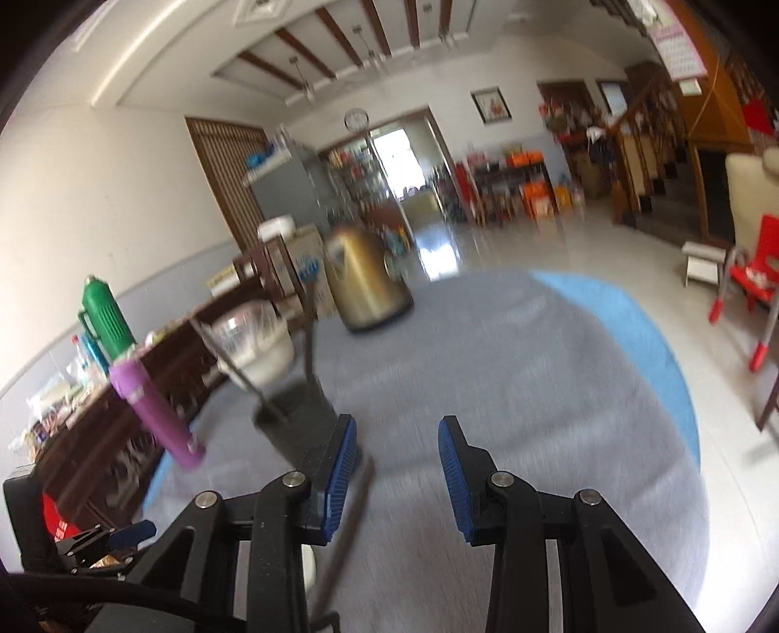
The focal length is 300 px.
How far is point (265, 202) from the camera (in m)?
2.676
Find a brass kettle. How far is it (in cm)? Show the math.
Position in the image: (366, 282)
Edge pixels: (339, 227), (383, 323)
Size in the image = √((383 - 339)² + (323 - 227)²) = 106 px
Real size ≈ 20.9 cm
Depth = focal length × real size / size in the image = 300 × 20.9 / 106 = 59.2 cm
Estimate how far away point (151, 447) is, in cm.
45.9
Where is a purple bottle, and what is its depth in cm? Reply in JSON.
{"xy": [136, 377], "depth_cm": 34.5}
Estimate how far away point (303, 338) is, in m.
0.744
